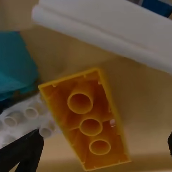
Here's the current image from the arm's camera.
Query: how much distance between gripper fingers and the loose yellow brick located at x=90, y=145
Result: 12 mm.
